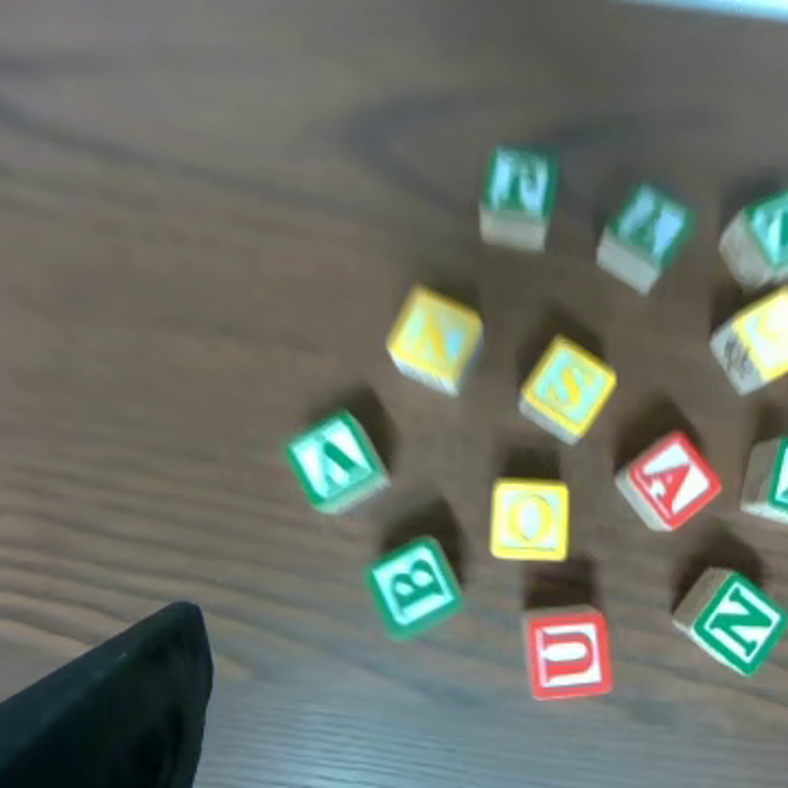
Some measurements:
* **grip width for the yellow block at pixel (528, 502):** 3.0 cm
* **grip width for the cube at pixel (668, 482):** 3.4 cm
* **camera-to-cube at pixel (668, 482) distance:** 28.8 cm
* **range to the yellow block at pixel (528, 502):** 28.4 cm
